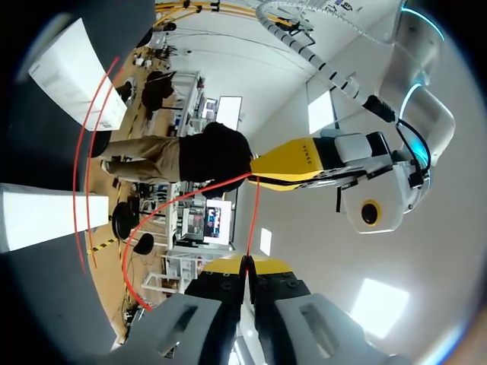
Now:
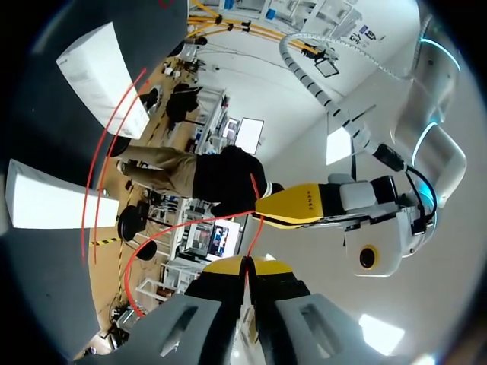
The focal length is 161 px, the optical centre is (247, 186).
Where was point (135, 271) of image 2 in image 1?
[138, 268]
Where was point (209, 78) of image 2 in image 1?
[182, 62]
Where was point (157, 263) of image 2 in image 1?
[157, 256]
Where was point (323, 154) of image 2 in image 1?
[305, 124]
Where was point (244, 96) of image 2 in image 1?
[220, 75]
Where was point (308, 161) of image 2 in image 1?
[291, 132]
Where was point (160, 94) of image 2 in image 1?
[134, 86]
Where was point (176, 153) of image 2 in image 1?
[159, 139]
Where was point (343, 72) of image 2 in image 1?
[320, 42]
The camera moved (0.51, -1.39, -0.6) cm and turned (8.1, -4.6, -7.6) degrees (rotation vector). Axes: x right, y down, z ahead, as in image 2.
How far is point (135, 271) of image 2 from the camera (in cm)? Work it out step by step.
Match in image 1: (138, 268)
Lens distortion: too large to triangulate
Depth by eye: about 191.6 cm
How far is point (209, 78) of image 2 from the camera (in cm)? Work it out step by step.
Match in image 1: (182, 62)
Lens distortion: too large to triangulate
Depth by eye: about 247.0 cm
